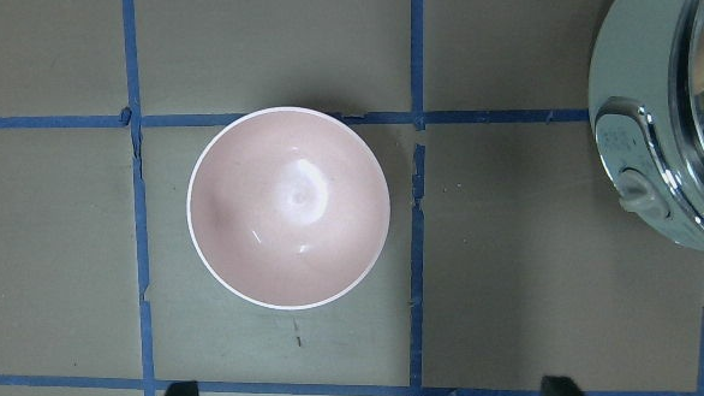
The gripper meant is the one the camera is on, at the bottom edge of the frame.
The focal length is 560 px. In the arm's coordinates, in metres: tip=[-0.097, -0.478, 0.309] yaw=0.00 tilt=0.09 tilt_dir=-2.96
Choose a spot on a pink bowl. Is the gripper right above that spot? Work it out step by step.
Pink bowl: pixel (288, 198)
Where the gripper would land: (369, 227)
Error right in the image ≈ -0.067 m
Error up in the image ≈ 0.017 m
Image right, in the arm's axes = (cos(yaw), sin(yaw)) = (cos(0.00), sin(0.00)) = (1.000, 0.000)
Image up, in the arm's axes = (-sin(yaw), cos(yaw)) = (0.000, 1.000)
Move = error right × image right + error up × image up = -0.067 × (1.000, 0.000) + 0.017 × (0.000, 1.000) = (-0.067, 0.017) m
New position = tip + move = (-0.097, -0.478) + (-0.067, 0.017) = (-0.164, -0.461) m
Length of the move = √((-0.067)² + 0.017²) = 0.069 m
Lined up (within 0.02 m)? 0.069 ≥ 0.02, so no
